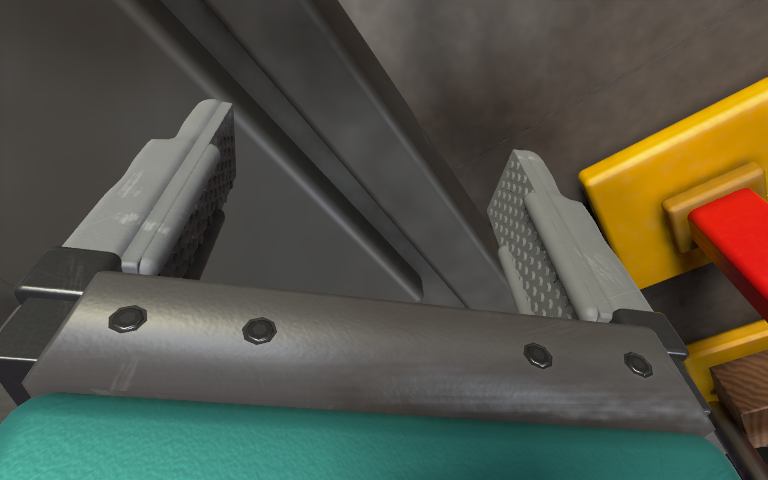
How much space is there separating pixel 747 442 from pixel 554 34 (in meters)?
2.327

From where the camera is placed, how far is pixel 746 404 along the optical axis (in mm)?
2055

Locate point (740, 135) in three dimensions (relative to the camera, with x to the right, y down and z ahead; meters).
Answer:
(1.138, -0.334, 1.346)

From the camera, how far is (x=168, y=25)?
27.9 centimetres

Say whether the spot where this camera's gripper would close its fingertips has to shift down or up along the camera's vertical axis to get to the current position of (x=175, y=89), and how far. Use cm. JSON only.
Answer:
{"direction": "up", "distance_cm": 7.7}

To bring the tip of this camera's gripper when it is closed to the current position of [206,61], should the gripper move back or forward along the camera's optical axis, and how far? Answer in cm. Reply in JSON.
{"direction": "forward", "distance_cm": 14.8}

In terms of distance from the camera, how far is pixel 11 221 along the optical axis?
14.25 inches

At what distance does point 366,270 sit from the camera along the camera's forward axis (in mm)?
413

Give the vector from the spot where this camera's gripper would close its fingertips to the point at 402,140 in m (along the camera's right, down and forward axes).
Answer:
(0.019, -0.051, 0.184)

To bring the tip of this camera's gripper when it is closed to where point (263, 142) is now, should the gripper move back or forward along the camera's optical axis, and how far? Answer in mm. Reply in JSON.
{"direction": "forward", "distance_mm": 172}

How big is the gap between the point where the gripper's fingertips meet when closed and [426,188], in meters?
0.218

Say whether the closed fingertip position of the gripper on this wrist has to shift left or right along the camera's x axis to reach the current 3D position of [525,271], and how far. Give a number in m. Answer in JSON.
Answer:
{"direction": "right", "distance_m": 0.047}

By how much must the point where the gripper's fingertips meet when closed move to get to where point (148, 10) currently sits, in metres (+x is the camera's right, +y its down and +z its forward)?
(-0.146, -0.118, 0.118)

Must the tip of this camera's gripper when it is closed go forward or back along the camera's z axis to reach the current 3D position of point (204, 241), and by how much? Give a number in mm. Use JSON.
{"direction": "back", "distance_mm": 33}

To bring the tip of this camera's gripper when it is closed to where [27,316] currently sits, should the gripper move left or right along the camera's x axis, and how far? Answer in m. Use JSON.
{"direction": "left", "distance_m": 0.053}

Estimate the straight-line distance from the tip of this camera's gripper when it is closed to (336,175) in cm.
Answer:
24.3

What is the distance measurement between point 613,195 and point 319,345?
165.2 cm

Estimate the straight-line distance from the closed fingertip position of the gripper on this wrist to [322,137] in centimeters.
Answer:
19.3

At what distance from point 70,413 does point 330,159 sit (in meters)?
0.342

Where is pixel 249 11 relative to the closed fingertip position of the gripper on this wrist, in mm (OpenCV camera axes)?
(-83, -119, 120)
